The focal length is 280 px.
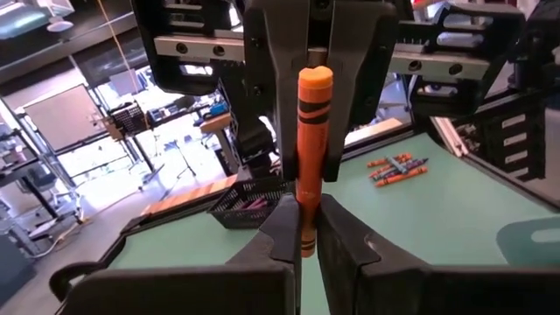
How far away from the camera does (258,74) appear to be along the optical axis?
0.129m

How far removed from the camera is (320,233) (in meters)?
0.088

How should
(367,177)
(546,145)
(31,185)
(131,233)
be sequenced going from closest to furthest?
1. (367,177)
2. (546,145)
3. (131,233)
4. (31,185)

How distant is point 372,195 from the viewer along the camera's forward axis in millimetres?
488

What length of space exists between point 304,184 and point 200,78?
100mm

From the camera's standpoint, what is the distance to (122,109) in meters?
3.336

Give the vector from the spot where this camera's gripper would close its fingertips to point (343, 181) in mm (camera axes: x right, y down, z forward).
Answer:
(113, 26, 464)

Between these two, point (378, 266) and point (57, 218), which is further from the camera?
point (57, 218)

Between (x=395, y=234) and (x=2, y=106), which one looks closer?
(x=395, y=234)

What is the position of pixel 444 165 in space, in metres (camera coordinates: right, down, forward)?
(0.276, 0.011, 0.481)

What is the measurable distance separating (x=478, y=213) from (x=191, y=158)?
347.7 centimetres

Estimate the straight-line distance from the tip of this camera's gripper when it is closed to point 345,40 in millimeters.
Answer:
72

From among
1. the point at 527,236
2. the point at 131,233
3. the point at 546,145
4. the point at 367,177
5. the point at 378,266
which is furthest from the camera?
the point at 131,233

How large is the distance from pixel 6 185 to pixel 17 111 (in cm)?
92.3

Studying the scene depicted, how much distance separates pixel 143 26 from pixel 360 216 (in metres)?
0.397

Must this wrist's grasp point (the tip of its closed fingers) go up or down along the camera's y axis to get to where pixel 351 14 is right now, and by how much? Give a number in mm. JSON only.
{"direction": "up", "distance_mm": 79}

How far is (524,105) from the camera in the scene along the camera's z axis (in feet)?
1.958

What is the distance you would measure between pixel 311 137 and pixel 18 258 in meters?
3.788

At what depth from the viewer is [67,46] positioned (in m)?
3.588

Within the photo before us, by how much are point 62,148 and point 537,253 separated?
4.322 meters

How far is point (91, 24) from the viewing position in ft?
11.662

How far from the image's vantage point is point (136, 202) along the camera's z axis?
3.336 m

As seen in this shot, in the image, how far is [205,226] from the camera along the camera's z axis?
64.4cm

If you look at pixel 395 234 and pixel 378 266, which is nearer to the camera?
pixel 378 266

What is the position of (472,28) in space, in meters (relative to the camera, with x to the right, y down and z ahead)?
(0.088, -0.061, 0.130)

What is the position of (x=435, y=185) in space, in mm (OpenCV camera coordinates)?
(240, 42, 443)

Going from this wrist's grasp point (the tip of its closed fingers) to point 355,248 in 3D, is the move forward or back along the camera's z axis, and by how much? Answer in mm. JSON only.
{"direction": "back", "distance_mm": 44}
